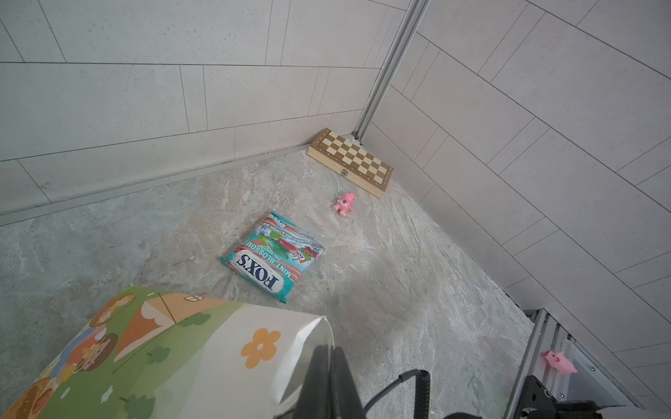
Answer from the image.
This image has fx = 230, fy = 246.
**Question:** how wide the teal-red packet is (cm)?
**Answer:** 12.0

**Question:** What is the true 3D distance from the pink toy at (557, 361) to the teal-red packet at (278, 252) (cm)?
**Answer:** 65.4

**Question:** Looking at this picture, how long is the chessboard (cm)?
**Answer:** 24.5

**Question:** Camera distance of the pink toy at (557, 361) (cm)?
**Answer:** 51.5

**Question:** Which has the larger distance to the camera, the chessboard or the teal-red packet?
**Answer:** chessboard

